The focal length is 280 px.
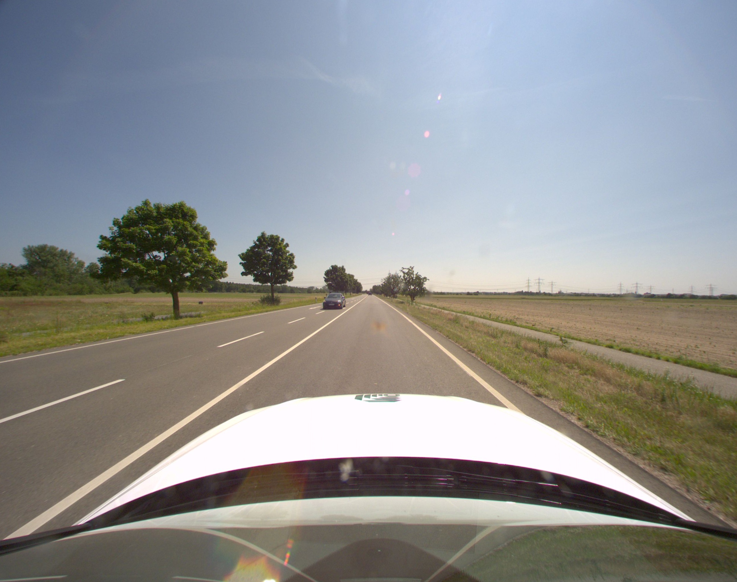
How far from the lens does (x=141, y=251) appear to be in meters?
15.2

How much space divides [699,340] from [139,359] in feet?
84.8

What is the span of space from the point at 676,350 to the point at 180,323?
79.3 feet

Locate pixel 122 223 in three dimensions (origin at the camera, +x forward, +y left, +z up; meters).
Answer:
(15.95, 14.55, 3.74)

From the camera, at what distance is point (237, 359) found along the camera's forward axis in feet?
20.7

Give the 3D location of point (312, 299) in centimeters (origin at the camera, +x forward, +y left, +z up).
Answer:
(4590, 1026, -175)

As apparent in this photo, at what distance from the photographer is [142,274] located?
15432 millimetres

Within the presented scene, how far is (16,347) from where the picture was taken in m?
8.01

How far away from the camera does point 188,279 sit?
56.4 feet

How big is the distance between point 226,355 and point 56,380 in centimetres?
277

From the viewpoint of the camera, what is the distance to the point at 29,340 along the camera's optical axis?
29.3 feet

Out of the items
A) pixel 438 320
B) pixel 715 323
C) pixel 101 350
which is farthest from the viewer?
pixel 715 323

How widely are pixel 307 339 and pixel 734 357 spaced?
57.1ft

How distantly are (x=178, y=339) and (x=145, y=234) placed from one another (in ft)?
32.1

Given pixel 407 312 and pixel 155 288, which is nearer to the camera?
pixel 155 288

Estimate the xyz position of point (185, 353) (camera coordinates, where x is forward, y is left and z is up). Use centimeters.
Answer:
(698, 477, -161)

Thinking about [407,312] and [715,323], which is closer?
[407,312]

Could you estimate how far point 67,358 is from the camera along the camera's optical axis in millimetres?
6700

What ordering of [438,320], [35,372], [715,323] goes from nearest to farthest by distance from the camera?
[35,372] < [438,320] < [715,323]

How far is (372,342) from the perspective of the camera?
27.5 feet

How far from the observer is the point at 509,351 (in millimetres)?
7209

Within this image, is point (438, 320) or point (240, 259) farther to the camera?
point (240, 259)

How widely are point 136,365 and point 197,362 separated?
117 centimetres
